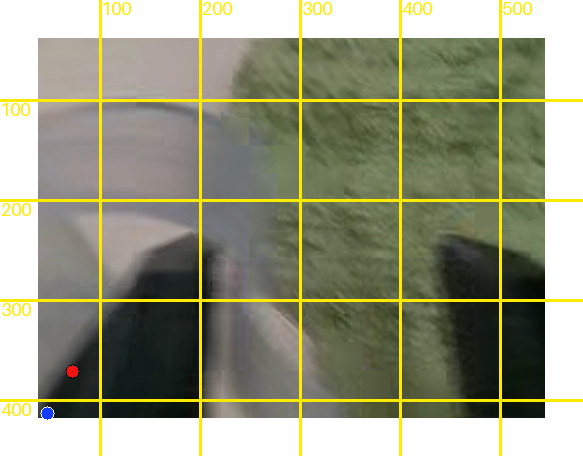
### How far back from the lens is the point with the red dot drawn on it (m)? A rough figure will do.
0.07 metres

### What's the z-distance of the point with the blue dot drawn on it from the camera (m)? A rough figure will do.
0.06 metres

